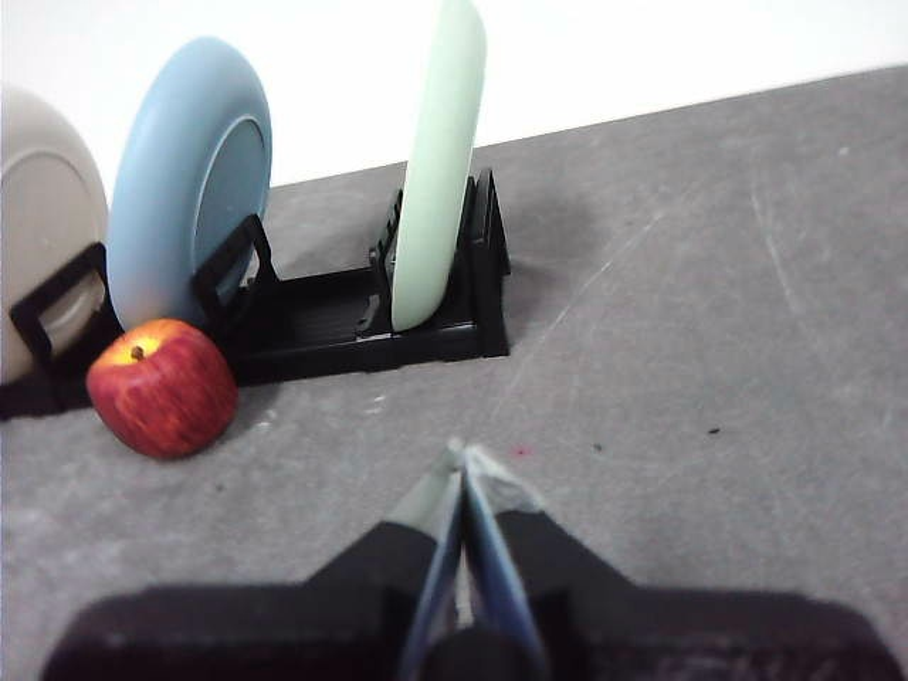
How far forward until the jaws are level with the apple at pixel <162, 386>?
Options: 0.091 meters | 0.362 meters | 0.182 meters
0.182 meters
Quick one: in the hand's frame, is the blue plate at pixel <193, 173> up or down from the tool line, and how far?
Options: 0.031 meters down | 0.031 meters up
0.031 meters up
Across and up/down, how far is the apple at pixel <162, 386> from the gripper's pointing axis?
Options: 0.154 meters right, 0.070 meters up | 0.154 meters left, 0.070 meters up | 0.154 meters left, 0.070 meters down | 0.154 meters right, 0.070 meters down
0.154 meters left, 0.070 meters down
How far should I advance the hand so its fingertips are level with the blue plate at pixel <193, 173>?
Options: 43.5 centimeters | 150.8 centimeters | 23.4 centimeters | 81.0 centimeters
23.4 centimeters
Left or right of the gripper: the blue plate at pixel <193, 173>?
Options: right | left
left
